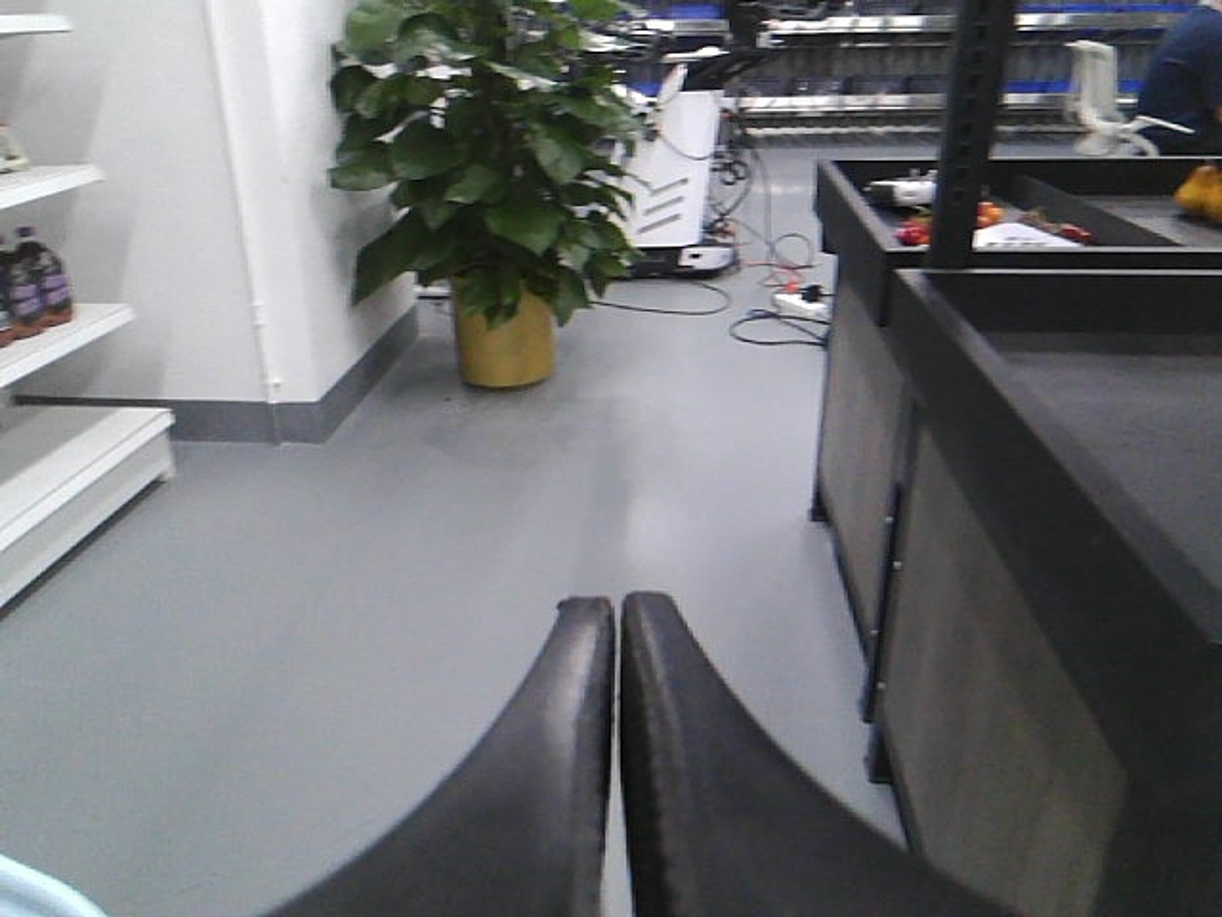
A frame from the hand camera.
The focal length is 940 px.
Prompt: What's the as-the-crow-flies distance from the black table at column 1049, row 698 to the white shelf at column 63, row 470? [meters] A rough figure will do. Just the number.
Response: 1.93

